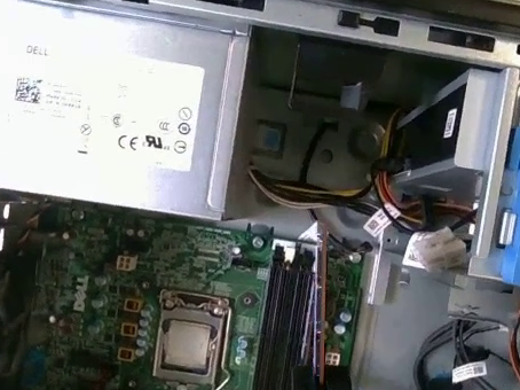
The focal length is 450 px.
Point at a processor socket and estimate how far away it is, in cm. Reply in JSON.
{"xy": [195, 319], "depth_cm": 33.1}
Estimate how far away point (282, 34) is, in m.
0.185
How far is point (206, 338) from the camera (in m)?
0.331
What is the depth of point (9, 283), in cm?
25.7
